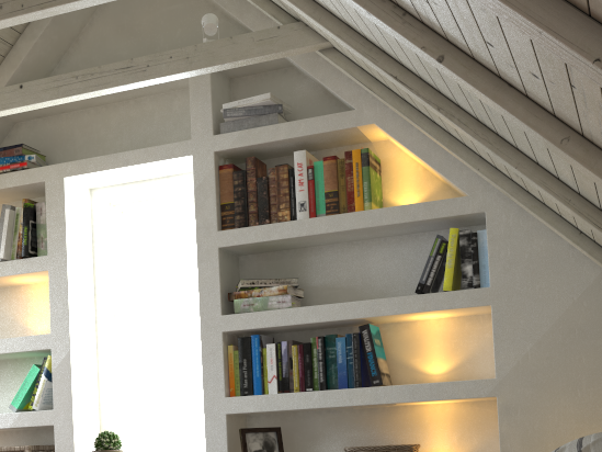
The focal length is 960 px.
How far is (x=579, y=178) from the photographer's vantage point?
6.97 ft

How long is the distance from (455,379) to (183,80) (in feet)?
5.48

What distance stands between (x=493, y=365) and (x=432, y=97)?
1.41 m

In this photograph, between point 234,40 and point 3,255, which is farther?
point 3,255

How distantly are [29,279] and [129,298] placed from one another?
45cm

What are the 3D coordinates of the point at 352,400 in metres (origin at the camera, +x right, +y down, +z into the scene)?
(0.19, 0.64, 3.51)

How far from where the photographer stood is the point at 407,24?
1884 millimetres

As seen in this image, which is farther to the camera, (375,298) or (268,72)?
(268,72)

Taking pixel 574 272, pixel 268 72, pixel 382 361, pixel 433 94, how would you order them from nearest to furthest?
pixel 433 94 < pixel 574 272 < pixel 382 361 < pixel 268 72

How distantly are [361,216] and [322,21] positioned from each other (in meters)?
1.14

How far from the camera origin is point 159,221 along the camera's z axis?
14.3ft

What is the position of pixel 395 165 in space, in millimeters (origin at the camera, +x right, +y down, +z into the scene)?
(364, -227, 3847)

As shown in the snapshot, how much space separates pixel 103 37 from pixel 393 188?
4.99ft

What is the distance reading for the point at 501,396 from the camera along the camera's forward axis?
3328 millimetres

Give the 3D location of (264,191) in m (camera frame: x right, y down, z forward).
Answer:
(-0.14, -0.13, 3.83)

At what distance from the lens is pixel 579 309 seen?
10.8 feet

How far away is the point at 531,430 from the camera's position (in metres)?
3.27

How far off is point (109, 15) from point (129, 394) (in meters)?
1.66

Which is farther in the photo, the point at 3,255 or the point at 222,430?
the point at 3,255

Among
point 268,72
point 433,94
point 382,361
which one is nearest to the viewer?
point 433,94

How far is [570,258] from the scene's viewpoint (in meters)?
3.35

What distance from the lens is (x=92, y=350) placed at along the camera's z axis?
4.12 m

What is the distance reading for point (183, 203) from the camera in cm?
426
